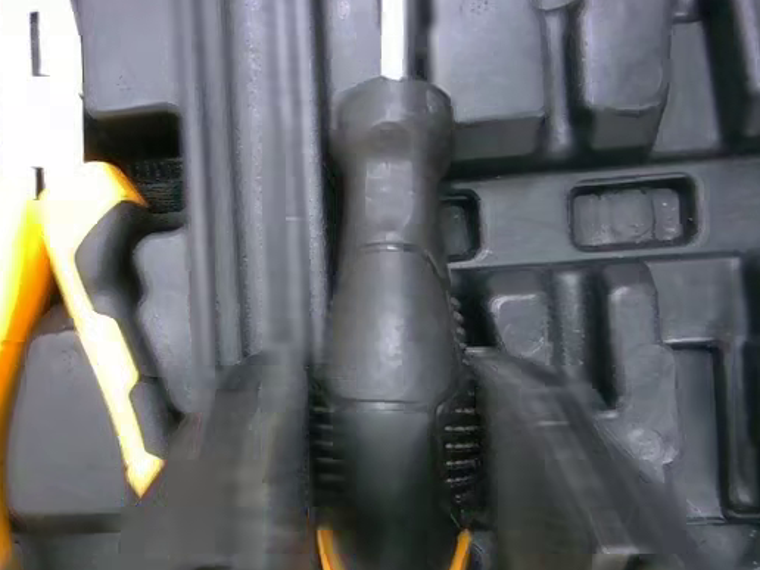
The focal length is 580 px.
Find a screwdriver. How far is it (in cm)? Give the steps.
Pixel: (393, 544)
Endpoints: (330, 317), (455, 316)
Size in the image = √((455 − 330)² + (317 − 316)²) = 125 px
Physical size ≈ 1.9 cm
Distance = focal length × physical size ÷ size in the image = 580 × 1.9 ÷ 125 = 8.8 cm
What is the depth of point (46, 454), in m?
0.116
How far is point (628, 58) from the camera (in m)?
0.104
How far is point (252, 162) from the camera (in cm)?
10.6
